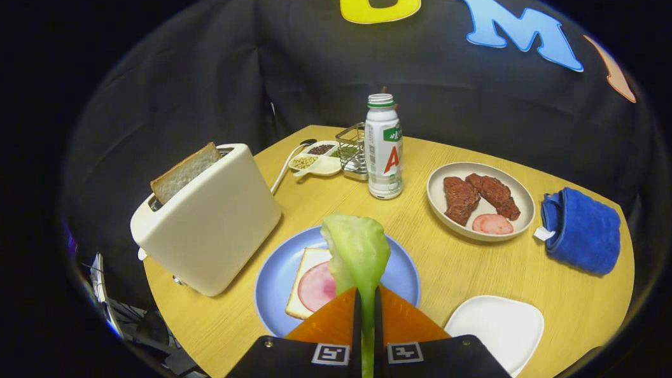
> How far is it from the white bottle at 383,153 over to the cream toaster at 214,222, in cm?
They're about 27.7 cm apart.
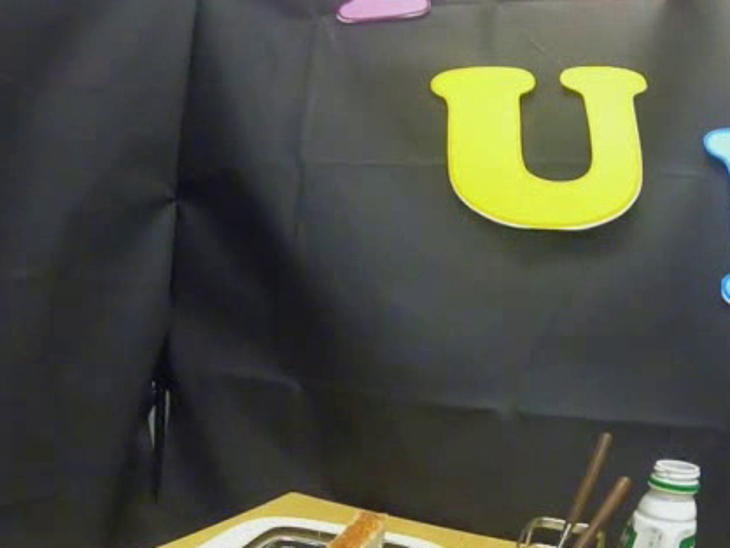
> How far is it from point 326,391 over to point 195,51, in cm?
They're about 77.0 cm apart.
